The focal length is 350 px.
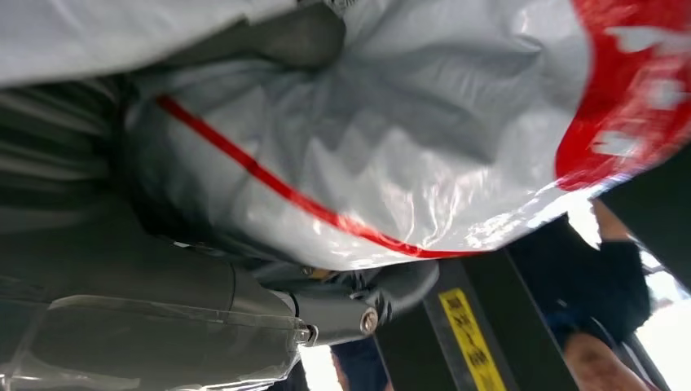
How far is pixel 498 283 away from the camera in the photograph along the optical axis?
0.315 meters

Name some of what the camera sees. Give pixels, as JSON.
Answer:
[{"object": "package", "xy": [391, 138]}]

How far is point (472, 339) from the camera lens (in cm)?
30.3

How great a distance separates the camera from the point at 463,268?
32.3 centimetres

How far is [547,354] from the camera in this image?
0.292 metres

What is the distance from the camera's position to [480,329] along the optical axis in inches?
11.99

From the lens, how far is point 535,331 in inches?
11.76

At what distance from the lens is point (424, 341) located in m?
0.307

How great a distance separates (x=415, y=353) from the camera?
1.000 feet
